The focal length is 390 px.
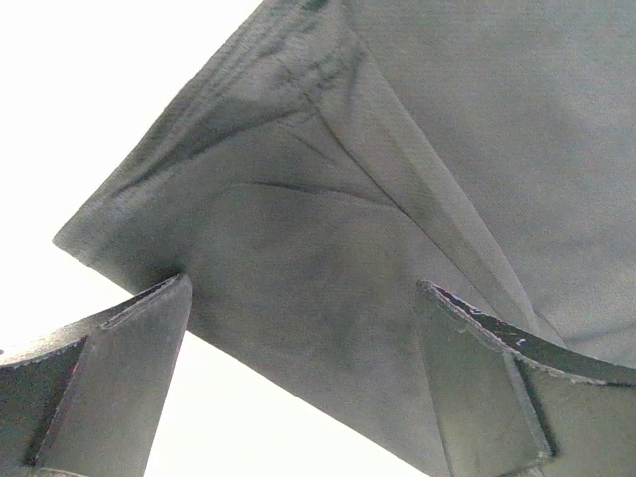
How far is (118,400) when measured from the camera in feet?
0.317

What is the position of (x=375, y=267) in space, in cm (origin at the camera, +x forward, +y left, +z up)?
(17.0, -2.6, -1.2)

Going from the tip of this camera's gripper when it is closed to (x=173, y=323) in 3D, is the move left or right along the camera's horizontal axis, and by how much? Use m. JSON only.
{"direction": "left", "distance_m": 0.043}

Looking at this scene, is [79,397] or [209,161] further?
[209,161]

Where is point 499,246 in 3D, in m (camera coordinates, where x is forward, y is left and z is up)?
(0.179, -0.084, -0.003)

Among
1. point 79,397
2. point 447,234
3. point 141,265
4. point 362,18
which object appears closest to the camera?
point 79,397

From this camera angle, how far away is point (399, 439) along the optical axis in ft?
0.724

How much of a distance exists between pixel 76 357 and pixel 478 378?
8.8 centimetres

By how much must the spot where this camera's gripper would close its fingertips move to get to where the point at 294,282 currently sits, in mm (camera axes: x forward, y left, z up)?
(17, 3, 0)

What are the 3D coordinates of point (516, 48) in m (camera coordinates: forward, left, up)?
(0.143, -0.074, 0.072)

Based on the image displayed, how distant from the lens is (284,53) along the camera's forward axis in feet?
0.424

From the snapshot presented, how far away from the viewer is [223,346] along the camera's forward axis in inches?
6.77

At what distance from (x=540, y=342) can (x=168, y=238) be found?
0.410 ft

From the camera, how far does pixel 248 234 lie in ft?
0.501

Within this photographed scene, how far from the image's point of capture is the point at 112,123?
128mm

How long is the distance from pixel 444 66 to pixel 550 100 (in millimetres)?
49

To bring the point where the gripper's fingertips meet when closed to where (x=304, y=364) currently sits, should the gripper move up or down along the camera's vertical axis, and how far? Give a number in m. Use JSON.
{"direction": "down", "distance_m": 0.041}

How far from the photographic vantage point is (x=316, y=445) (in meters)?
0.210

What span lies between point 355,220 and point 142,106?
0.287ft

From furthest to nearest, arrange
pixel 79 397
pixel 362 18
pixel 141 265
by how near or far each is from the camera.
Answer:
1. pixel 141 265
2. pixel 362 18
3. pixel 79 397

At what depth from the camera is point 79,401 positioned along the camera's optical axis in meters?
0.081

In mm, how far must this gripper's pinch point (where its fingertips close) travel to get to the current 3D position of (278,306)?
25

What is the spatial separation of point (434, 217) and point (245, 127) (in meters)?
0.086

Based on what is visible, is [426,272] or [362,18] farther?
[426,272]

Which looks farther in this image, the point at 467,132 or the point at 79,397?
the point at 467,132

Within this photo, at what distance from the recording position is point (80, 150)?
0.129m

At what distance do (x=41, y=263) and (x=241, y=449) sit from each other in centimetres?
13.2
